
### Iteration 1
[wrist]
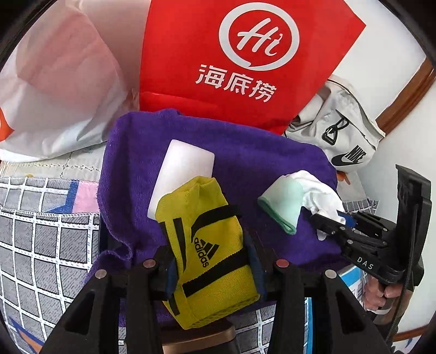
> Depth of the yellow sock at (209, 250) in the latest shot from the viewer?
Around 10.7 cm.
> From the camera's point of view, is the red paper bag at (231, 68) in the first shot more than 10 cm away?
Yep.

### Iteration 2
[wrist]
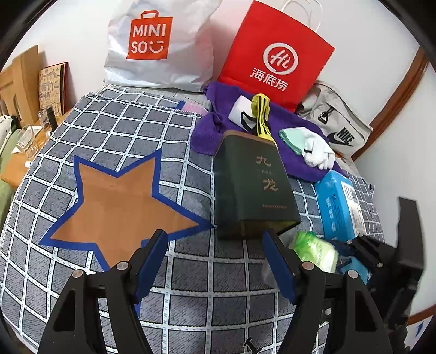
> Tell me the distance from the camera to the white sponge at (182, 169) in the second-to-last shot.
Around 15.2 cm.

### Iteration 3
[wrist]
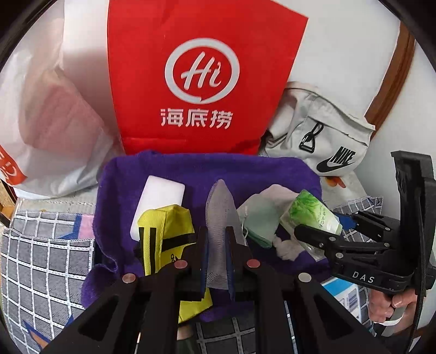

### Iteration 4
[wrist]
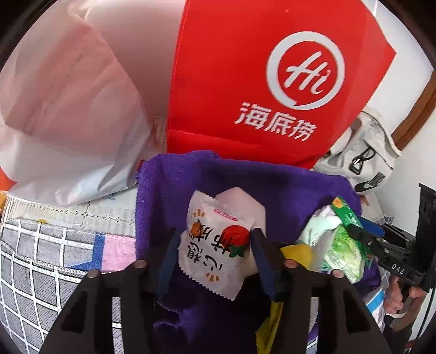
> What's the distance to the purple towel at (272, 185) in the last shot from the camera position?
Around 20.9 cm.
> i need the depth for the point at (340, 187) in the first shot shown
Around 31.9 cm.
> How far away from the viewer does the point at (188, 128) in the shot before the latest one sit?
Around 21.9 cm.
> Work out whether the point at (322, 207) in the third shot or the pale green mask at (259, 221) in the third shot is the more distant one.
The pale green mask at (259, 221) in the third shot.
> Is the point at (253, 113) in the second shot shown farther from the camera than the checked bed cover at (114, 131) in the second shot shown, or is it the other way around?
The point at (253, 113) in the second shot shown.
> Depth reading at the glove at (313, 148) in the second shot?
Around 33.8 cm.
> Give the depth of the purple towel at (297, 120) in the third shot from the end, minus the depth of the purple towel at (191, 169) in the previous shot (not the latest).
14.9 cm.
